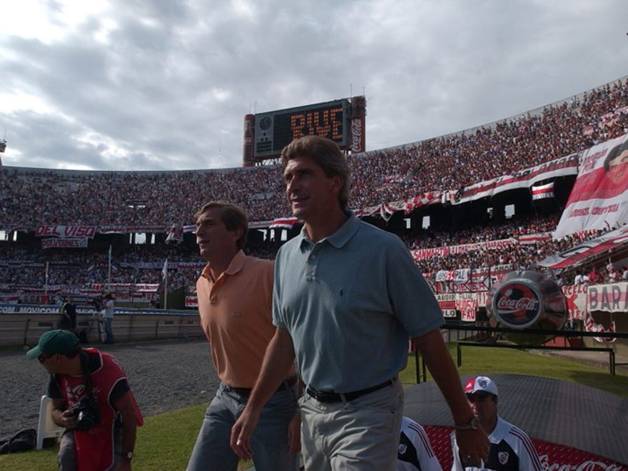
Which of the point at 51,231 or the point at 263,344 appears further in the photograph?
the point at 51,231

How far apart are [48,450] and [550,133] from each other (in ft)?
97.1

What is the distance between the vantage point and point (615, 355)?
39.5ft

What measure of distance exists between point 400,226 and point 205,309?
37.9m

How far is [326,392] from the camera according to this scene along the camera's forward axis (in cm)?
197

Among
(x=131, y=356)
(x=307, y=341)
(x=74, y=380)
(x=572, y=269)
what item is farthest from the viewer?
(x=572, y=269)

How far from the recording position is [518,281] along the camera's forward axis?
655 cm

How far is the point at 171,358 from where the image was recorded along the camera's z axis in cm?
1319

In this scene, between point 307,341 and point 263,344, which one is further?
point 263,344

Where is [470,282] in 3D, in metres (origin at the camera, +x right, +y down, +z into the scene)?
(5.91, 1.79, 19.36)

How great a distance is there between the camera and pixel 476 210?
3444 cm

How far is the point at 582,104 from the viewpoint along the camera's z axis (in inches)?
1142

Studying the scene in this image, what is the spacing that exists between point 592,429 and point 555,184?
1043 inches

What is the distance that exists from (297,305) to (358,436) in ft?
1.84

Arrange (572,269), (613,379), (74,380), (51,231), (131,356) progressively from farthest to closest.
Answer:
1. (51,231)
2. (572,269)
3. (131,356)
4. (613,379)
5. (74,380)

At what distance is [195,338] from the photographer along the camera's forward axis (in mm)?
19625

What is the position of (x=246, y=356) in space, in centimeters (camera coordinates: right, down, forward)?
(-37, 66, 279)

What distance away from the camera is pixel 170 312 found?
821 inches

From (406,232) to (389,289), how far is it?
125 feet

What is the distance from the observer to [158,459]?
16.6ft

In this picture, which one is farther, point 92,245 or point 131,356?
point 92,245

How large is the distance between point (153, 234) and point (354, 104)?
22222mm

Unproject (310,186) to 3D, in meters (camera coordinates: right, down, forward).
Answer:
(-0.02, -0.21, 2.14)
